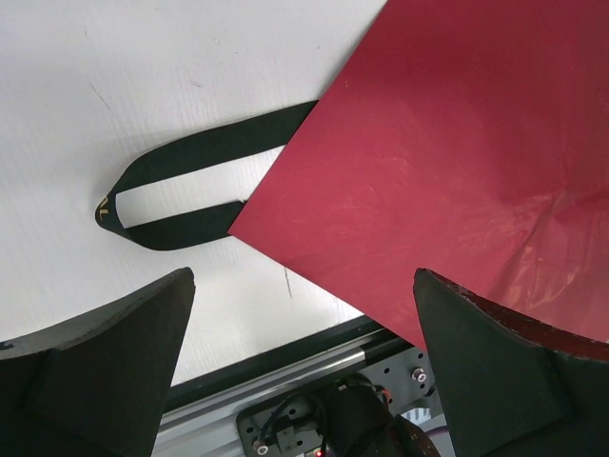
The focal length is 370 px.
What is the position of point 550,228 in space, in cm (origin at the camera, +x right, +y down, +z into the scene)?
(26.0, -0.7, 39.6)

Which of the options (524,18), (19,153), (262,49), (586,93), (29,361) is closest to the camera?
(29,361)

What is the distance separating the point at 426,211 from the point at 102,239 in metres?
0.259

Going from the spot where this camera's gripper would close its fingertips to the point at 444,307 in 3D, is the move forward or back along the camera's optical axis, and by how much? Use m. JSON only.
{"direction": "back", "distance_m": 0.033}

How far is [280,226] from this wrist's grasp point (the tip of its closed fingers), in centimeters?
14.1

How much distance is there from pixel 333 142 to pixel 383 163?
0.157 ft

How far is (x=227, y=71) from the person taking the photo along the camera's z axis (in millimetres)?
243

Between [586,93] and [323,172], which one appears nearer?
[323,172]

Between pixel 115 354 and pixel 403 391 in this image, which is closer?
pixel 115 354

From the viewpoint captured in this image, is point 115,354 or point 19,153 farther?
point 19,153

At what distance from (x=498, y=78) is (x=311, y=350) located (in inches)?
11.45

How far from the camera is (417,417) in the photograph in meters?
0.407

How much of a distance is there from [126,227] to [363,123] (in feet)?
0.615

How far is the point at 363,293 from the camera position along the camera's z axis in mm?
335

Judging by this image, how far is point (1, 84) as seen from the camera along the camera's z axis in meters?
0.204

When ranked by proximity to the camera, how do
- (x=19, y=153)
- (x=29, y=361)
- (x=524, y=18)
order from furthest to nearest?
(x=524, y=18) > (x=19, y=153) > (x=29, y=361)

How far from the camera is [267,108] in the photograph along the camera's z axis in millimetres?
259

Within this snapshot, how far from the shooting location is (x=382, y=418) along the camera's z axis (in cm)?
32.7

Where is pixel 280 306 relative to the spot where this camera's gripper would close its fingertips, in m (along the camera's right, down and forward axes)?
(-0.021, 0.042, 0.158)

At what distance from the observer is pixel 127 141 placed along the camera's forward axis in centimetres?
23.3

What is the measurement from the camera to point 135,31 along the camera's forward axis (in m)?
0.219

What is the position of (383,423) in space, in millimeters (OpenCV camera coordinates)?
(65, 161, 316)

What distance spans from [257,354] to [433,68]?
0.275 m

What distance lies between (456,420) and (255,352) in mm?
227

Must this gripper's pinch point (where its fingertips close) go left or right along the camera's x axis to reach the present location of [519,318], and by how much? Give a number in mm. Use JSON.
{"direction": "right", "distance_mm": 55}

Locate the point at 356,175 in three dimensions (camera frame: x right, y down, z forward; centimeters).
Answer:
(3.9, -4.7, 29.9)

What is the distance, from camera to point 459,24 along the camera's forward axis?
0.293 m
